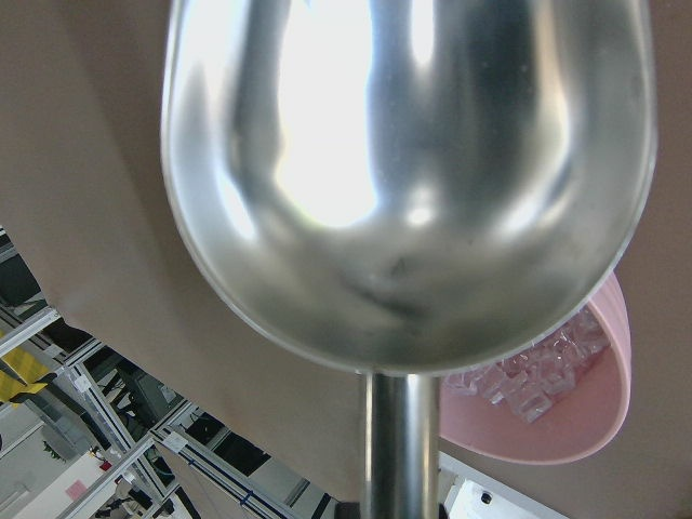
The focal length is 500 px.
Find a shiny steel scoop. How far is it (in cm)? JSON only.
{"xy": [407, 183], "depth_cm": 12.8}
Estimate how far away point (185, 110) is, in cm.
13.1
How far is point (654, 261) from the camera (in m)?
0.294
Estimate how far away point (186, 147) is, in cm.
13.2
